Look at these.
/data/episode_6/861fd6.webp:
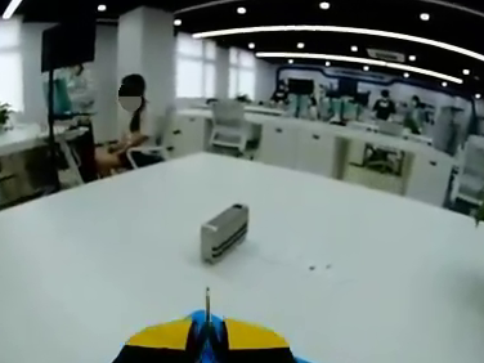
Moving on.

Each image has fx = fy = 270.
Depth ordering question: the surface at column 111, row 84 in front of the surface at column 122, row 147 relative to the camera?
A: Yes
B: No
B: No

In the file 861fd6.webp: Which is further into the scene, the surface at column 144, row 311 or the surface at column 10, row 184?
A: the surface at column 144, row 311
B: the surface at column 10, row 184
B: the surface at column 10, row 184

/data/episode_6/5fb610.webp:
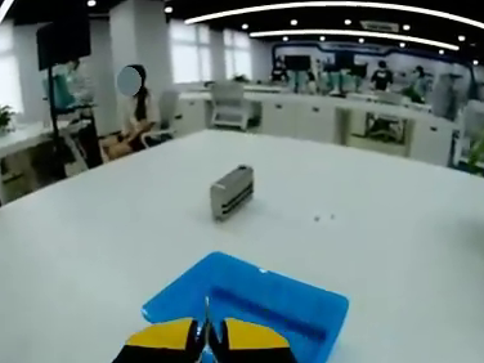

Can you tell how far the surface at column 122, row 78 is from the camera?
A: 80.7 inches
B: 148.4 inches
A: 80.7 inches

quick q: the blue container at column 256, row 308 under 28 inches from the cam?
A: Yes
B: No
A: Yes

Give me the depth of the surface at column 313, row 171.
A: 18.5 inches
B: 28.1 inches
B: 28.1 inches

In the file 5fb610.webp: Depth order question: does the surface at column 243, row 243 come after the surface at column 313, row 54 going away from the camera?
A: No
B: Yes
A: No

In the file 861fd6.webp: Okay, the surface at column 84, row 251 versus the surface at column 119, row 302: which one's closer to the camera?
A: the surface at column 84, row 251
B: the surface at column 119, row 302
B: the surface at column 119, row 302

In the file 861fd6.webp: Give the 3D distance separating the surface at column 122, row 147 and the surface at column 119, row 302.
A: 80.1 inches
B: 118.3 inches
A: 80.1 inches

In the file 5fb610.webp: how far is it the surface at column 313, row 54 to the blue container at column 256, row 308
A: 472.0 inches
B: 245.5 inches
B: 245.5 inches

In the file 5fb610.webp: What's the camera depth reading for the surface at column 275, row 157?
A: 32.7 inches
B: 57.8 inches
A: 32.7 inches

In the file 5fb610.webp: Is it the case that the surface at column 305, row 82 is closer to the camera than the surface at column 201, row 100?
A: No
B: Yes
A: No

